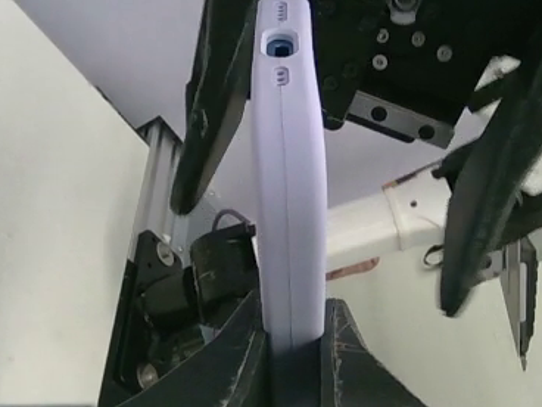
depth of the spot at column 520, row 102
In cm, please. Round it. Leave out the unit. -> 17
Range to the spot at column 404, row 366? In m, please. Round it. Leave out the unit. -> 2.50
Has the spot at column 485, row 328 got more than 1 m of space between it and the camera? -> Yep.
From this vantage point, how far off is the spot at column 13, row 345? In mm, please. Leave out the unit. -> 459
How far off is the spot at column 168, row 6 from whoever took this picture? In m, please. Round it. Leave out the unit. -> 0.71
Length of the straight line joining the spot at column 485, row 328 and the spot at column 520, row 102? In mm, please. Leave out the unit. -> 2516
